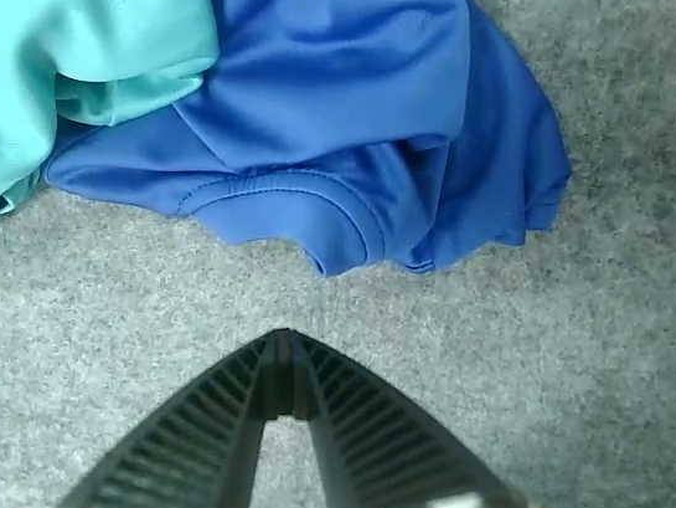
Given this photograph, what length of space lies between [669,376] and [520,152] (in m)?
0.11

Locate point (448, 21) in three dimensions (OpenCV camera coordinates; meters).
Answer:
(0.033, -0.069, 0.166)

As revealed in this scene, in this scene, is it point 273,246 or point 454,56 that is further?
point 273,246

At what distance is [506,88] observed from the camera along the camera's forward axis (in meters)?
0.20

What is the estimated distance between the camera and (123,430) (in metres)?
0.25

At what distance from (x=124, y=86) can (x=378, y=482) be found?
0.18 meters

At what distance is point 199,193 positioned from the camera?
0.716ft

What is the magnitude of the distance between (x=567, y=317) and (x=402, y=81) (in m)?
0.12

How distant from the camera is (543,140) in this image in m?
0.20

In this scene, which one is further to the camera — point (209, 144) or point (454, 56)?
point (209, 144)

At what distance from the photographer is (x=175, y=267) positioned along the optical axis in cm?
23.6

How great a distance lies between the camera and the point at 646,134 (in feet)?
0.69

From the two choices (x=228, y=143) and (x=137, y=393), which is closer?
(x=228, y=143)

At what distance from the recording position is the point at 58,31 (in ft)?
0.54

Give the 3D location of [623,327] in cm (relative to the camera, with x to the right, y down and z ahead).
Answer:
(11.0, 2.8, 22.0)

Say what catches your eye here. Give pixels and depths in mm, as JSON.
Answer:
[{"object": "turquoise shirt", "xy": [52, 36], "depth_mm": 167}, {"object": "blue shirt", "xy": [352, 111], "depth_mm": 180}]

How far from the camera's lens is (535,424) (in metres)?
0.23

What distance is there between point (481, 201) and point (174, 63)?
0.11m
